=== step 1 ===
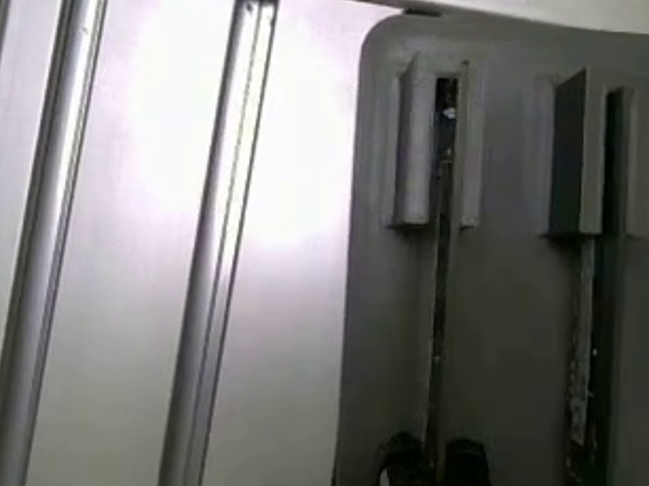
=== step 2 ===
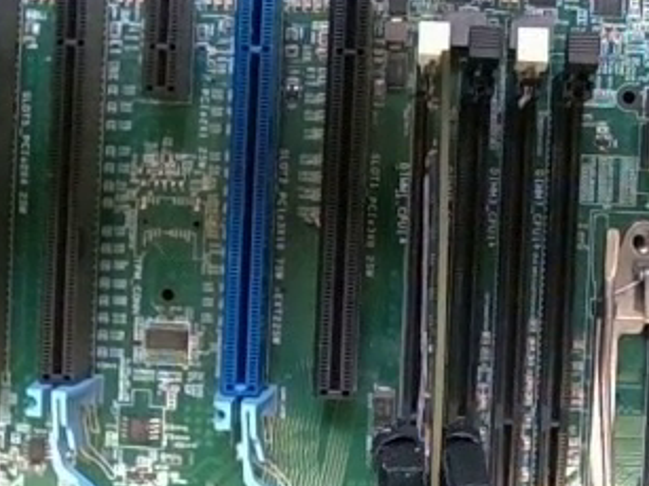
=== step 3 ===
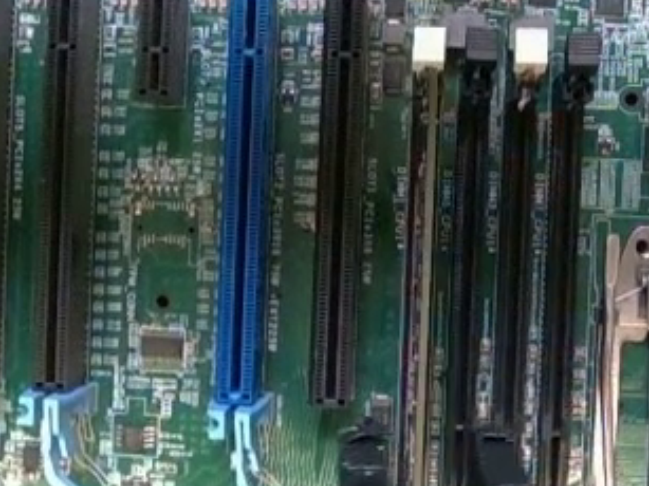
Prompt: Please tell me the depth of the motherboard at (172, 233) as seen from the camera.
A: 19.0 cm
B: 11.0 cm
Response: A

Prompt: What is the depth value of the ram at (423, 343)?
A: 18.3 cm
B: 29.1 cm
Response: A

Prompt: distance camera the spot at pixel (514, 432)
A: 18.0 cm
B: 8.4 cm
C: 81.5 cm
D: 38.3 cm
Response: A

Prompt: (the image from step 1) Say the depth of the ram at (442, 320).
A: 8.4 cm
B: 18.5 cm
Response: B

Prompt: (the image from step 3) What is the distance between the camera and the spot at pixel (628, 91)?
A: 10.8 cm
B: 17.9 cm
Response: B

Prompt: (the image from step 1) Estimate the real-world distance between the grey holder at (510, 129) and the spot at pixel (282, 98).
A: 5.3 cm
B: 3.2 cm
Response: A

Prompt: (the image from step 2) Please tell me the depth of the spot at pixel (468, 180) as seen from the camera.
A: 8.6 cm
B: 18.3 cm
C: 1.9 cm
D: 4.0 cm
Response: B

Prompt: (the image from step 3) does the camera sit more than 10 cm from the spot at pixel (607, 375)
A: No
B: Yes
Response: B

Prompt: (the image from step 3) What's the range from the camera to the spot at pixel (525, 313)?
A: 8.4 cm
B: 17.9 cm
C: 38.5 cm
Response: B

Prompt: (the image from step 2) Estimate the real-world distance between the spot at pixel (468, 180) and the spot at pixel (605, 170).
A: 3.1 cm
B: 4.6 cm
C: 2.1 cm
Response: A

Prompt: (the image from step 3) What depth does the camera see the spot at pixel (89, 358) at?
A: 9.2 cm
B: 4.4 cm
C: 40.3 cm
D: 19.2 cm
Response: D

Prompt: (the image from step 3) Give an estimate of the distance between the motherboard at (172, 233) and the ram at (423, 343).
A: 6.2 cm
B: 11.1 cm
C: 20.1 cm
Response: A

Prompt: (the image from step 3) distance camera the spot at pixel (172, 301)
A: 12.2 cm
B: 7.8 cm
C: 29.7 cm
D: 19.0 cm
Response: D

